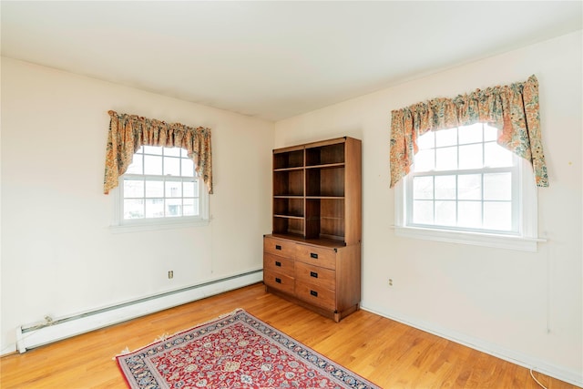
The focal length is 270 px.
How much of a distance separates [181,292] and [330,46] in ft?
10.6

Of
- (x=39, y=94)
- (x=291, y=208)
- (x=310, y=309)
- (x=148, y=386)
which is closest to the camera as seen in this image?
(x=148, y=386)

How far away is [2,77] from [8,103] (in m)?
0.22

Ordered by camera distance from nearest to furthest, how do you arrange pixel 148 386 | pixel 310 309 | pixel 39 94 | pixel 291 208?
pixel 148 386 → pixel 39 94 → pixel 310 309 → pixel 291 208

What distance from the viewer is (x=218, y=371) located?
2.17 meters

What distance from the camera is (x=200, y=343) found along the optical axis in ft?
8.39

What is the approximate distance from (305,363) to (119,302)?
7.09ft

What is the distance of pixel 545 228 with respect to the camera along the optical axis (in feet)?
7.15

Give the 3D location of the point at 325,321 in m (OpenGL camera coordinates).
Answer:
(0.38, -1.41, -3.05)

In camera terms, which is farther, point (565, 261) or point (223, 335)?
point (223, 335)

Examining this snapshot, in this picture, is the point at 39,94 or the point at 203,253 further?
the point at 203,253

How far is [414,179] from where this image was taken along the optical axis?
3000 millimetres

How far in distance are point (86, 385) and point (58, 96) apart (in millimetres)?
2569

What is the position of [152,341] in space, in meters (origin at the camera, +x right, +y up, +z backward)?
(-1.33, -1.40, -2.61)

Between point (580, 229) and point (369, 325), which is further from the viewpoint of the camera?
point (369, 325)

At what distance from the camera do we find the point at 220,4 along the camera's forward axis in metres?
1.75

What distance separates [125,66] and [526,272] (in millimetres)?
4008

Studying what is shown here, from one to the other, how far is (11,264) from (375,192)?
3.65 meters

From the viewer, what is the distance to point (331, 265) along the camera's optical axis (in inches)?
120

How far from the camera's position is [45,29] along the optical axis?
2023mm

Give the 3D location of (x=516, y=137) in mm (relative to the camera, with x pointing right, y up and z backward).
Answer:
(1843, 469, -2234)

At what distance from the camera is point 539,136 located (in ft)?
7.10

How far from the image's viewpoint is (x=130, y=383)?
2.01 meters
